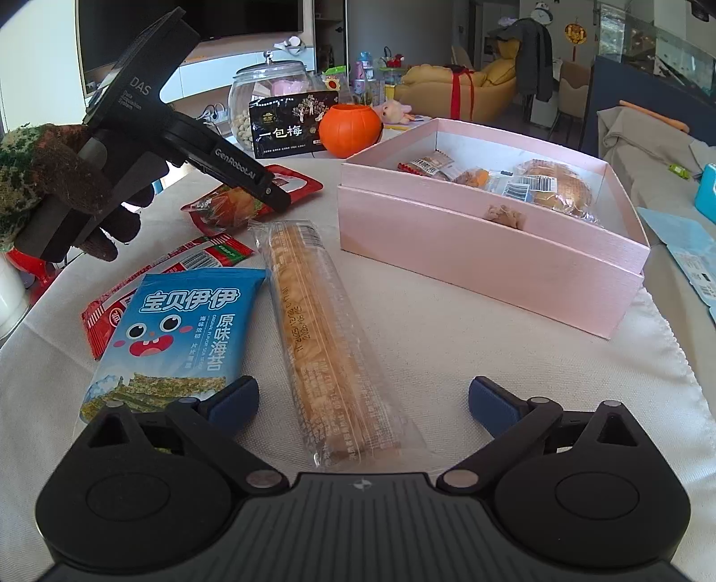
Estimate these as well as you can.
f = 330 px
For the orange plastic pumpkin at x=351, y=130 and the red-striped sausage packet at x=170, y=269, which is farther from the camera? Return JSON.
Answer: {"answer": "orange plastic pumpkin"}
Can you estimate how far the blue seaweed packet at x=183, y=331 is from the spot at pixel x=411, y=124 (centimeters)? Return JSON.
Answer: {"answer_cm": 110.8}
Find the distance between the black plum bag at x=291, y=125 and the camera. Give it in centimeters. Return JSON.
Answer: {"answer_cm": 76.8}
